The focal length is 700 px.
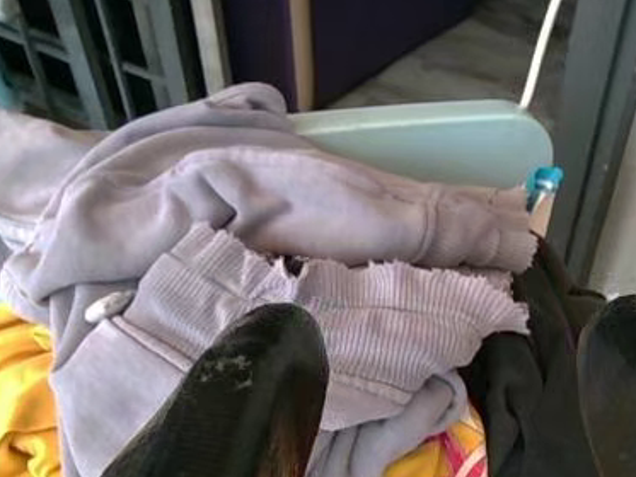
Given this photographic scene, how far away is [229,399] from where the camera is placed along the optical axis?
70 millimetres

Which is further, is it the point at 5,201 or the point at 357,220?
the point at 5,201

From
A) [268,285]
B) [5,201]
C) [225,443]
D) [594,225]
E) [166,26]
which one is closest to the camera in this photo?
[225,443]

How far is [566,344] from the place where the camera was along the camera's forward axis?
257 millimetres

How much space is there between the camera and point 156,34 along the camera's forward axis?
42.69 inches

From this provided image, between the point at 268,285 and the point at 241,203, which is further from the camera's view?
the point at 241,203

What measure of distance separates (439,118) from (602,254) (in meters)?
0.522

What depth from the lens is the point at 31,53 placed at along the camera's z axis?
1.218 metres

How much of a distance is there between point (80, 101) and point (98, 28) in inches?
6.19

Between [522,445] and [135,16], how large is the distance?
3.297 ft

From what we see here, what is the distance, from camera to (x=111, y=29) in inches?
44.05

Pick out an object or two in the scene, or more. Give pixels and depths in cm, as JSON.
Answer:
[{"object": "lilac garment", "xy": [248, 215], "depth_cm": 26.7}]

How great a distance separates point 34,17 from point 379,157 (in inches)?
38.43

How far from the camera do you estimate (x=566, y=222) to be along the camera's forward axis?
786mm

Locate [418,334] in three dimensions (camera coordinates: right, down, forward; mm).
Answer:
(32, 31, 219)

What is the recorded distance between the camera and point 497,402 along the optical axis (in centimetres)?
23.5

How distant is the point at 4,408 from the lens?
25.4 centimetres

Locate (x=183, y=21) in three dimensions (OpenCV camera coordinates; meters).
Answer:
(-0.195, -0.320, 1.089)
